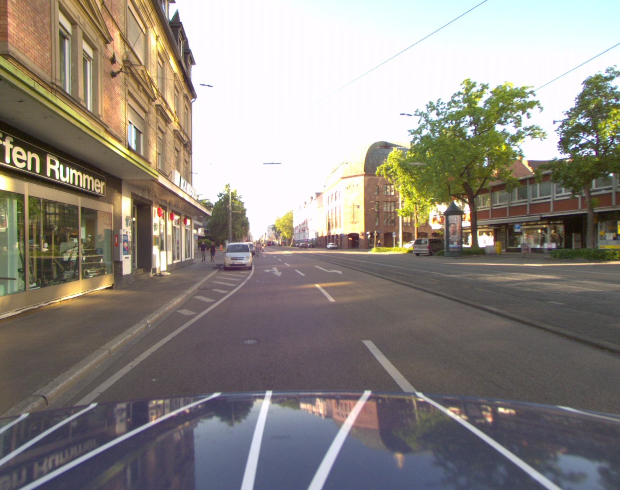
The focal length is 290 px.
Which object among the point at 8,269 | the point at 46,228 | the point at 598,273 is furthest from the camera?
the point at 598,273

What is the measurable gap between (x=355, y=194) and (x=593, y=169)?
43.5 metres

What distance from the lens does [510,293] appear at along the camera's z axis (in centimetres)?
918

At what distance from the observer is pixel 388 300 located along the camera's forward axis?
827 cm

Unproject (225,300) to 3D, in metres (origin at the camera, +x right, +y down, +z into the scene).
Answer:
(-2.53, 1.62, 8.25)

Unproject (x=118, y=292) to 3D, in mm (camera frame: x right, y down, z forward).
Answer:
(-6316, 1558, 8719)

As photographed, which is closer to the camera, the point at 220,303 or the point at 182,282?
the point at 220,303

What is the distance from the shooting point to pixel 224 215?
61886 millimetres

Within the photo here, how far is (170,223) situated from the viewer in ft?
49.4

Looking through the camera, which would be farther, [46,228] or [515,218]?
[515,218]

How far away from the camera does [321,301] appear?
8.14m

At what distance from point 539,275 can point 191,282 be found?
51.2 ft

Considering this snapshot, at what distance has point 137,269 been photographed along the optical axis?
11.9m

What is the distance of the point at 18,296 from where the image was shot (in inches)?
200

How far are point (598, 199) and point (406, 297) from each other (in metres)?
28.8

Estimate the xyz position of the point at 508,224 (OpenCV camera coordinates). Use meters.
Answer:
(22.74, -2.39, 38.07)

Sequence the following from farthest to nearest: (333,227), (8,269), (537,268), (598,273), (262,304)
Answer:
(333,227), (537,268), (598,273), (262,304), (8,269)

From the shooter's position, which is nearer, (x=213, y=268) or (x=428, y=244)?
(x=213, y=268)

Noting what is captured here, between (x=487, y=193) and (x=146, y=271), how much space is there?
129 ft

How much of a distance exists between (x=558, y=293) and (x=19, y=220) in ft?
43.7

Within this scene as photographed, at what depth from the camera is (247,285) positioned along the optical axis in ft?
36.7

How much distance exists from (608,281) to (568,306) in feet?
26.3

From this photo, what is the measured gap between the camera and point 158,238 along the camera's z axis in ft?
42.1
